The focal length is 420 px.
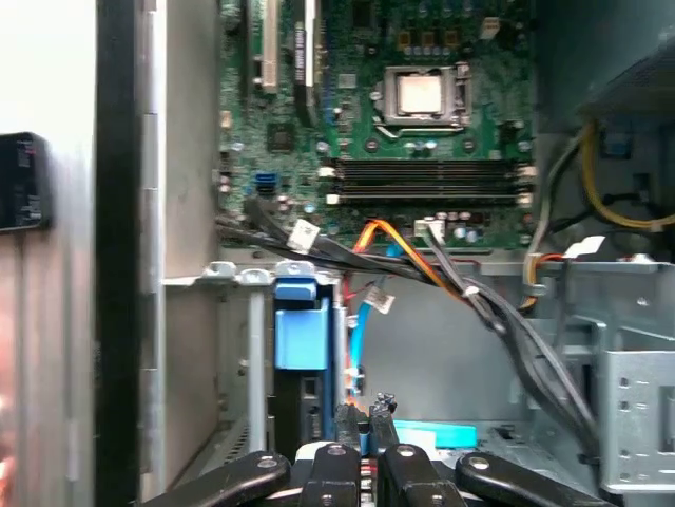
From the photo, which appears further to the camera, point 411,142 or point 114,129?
point 411,142

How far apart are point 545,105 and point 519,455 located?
263 mm

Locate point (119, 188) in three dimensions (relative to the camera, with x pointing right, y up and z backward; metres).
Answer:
(-0.090, 0.029, -0.170)

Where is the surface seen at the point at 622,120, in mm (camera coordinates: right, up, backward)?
(215, 103, -311)

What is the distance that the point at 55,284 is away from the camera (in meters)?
0.346

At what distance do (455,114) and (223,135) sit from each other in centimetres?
18.2

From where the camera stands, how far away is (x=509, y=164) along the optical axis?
1.037 ft

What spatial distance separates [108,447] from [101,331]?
0.156 ft

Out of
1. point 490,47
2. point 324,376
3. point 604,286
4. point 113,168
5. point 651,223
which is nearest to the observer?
point 113,168

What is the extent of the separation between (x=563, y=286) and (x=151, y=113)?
25.1 centimetres

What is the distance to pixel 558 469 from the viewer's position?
280 mm

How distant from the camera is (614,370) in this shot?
0.177 m

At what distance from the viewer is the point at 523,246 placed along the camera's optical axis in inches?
12.85

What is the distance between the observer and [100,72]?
171 mm

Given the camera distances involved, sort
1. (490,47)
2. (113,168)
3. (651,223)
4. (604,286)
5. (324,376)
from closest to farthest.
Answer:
(113,168)
(324,376)
(604,286)
(651,223)
(490,47)

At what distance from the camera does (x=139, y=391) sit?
0.171 m

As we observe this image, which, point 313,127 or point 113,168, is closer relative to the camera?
point 113,168

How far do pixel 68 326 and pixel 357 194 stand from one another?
0.867 feet

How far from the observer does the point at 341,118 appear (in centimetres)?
32.7

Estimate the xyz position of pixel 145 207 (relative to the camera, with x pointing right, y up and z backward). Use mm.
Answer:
(-81, 21, -175)

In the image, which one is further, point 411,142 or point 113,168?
point 411,142

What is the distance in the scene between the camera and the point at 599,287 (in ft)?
0.782

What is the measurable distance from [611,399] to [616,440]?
0.018 meters
